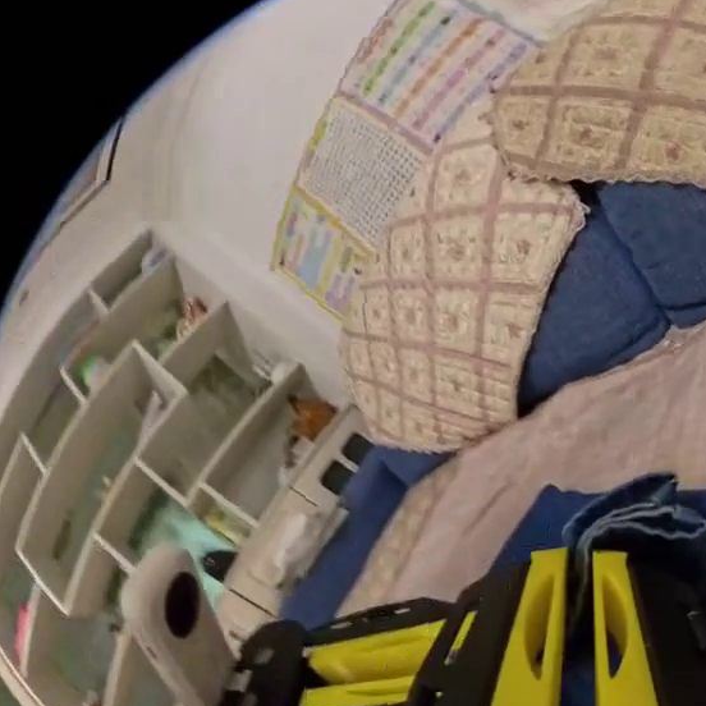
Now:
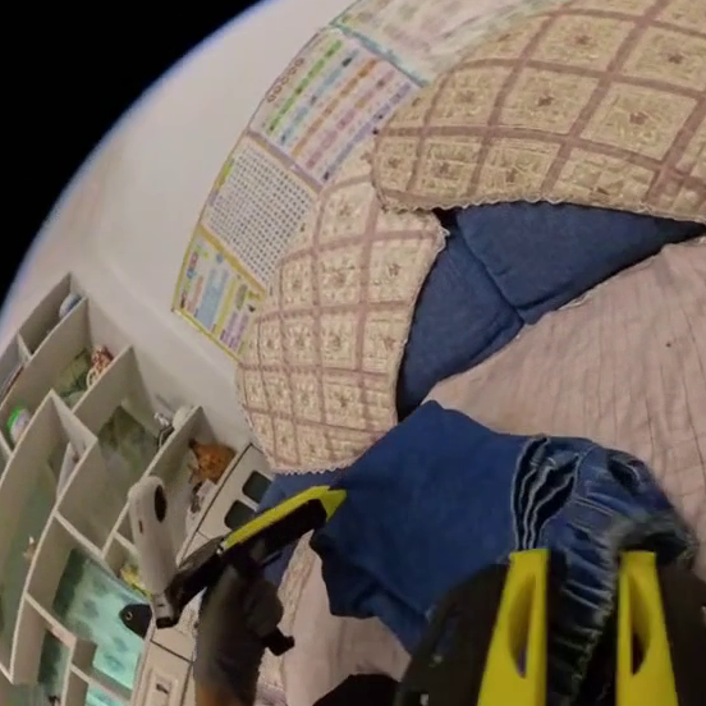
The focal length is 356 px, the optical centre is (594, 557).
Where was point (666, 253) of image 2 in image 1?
out of view
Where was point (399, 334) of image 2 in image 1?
[527, 322]
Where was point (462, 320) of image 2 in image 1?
[602, 315]
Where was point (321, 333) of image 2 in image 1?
[435, 309]
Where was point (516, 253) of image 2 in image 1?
[674, 246]
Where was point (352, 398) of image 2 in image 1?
[467, 384]
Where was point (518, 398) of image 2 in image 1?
[683, 442]
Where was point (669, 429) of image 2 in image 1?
out of view
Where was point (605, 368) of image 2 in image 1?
out of view
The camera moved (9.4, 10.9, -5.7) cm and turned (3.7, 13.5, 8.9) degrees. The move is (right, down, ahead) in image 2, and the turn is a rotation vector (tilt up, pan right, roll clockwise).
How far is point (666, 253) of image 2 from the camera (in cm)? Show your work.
Match in image 1: out of view, so can't triangulate
Estimated depth ≈ 43.3 cm
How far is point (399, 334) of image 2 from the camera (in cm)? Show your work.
Match in image 1: (527, 322)
Lens distortion: too large to triangulate
Estimated depth ≈ 63.5 cm
